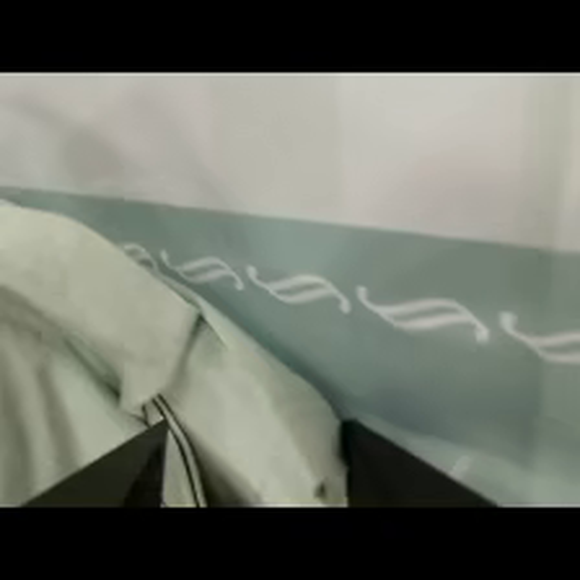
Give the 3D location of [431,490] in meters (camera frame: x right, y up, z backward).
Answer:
(0.042, -0.040, -0.140)

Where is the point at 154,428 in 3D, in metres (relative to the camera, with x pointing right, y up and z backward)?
(-0.030, -0.033, -0.184)

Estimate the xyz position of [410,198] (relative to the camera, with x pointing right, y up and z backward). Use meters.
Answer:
(0.037, 0.029, -0.139)

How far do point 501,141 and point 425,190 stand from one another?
0.02 metres

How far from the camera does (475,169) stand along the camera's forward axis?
0.13 meters

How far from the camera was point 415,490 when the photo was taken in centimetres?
14.2

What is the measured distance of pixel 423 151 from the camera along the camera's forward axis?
0.433ft

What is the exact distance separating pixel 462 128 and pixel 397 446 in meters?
0.09

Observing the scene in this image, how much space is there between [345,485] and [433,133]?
0.11 m

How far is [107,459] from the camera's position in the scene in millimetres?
157

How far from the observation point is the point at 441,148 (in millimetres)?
129

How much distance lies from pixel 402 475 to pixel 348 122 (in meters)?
0.09

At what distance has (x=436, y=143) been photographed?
5.11 inches

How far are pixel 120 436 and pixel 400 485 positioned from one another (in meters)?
0.12

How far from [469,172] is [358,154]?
27mm

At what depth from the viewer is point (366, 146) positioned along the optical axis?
140mm

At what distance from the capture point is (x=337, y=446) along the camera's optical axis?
18.0 centimetres

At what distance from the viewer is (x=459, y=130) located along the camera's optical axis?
12.6cm
